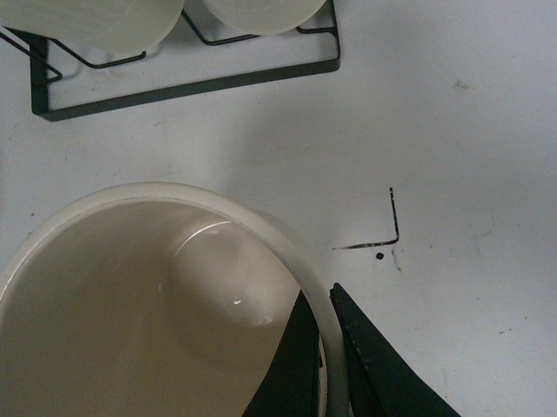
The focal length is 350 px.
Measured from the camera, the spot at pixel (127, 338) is 0.139 m away.
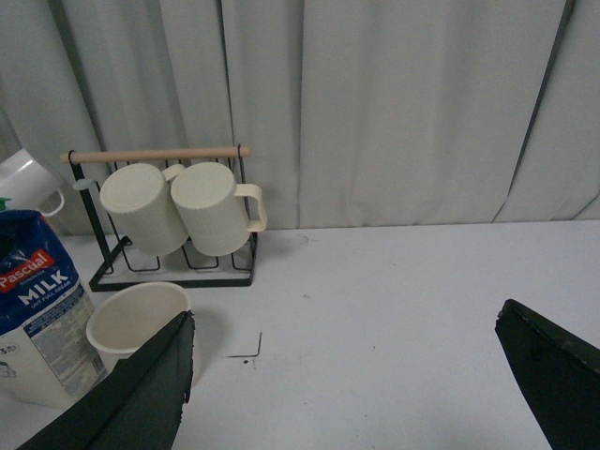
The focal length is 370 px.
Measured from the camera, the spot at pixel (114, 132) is 0.538 m away.
